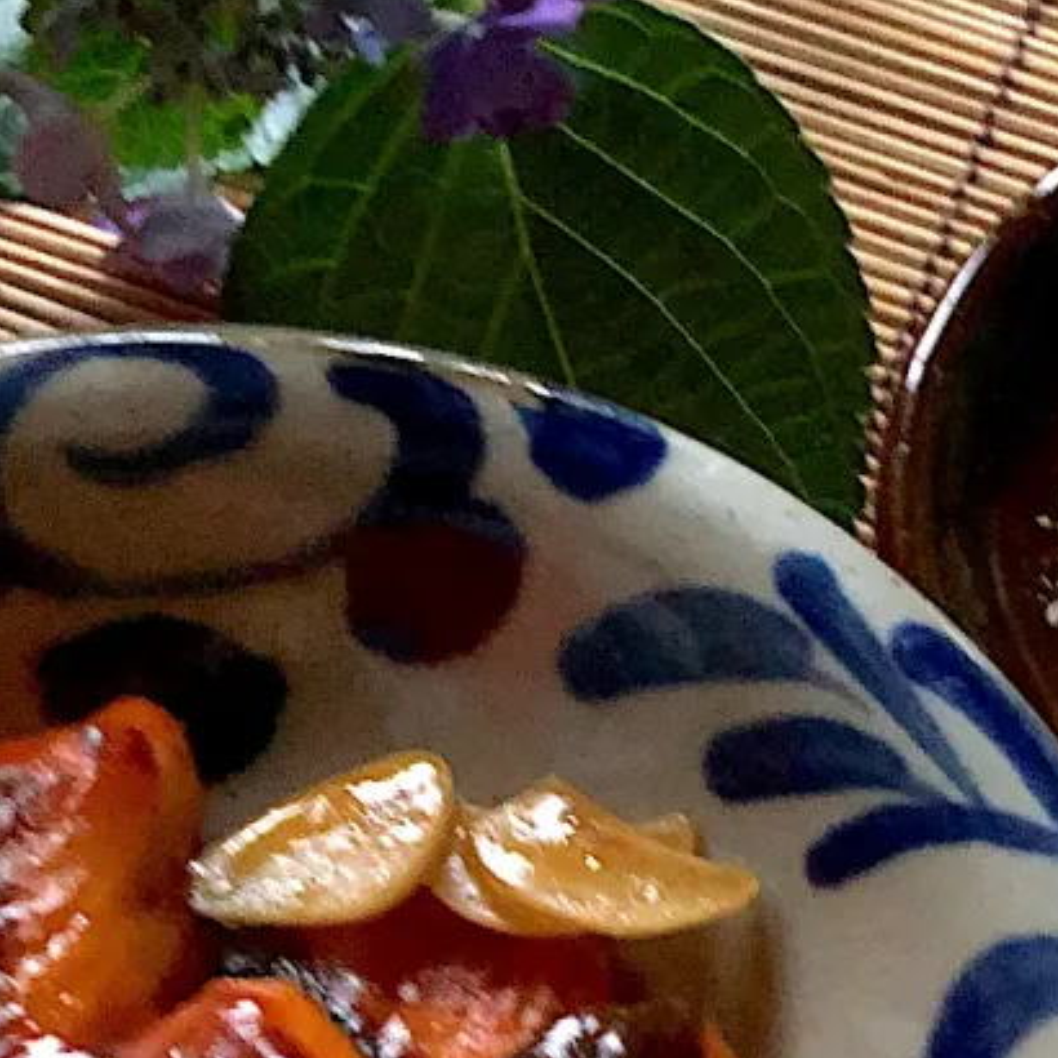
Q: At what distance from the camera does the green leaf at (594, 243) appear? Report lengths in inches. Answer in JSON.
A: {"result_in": 13.6}
